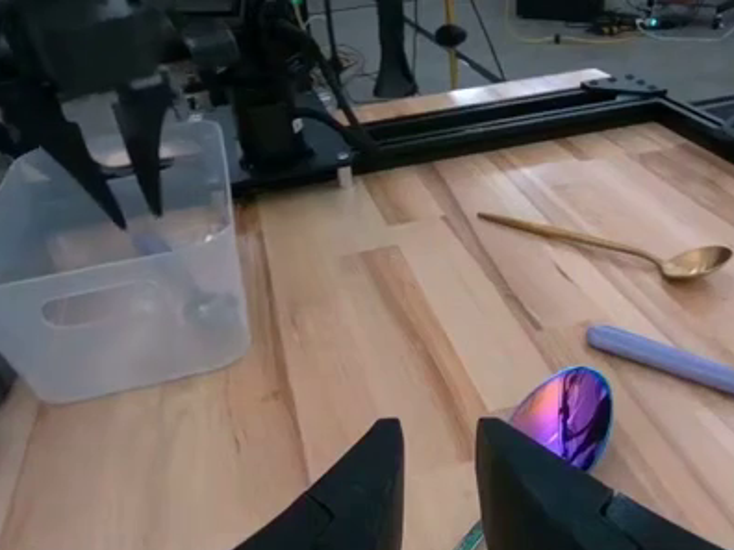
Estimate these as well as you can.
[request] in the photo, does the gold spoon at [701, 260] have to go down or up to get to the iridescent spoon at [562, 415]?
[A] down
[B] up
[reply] A
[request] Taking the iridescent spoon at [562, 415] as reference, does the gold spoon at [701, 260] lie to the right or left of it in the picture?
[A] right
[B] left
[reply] A
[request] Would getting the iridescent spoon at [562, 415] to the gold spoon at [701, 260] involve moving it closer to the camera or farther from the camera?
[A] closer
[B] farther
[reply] B
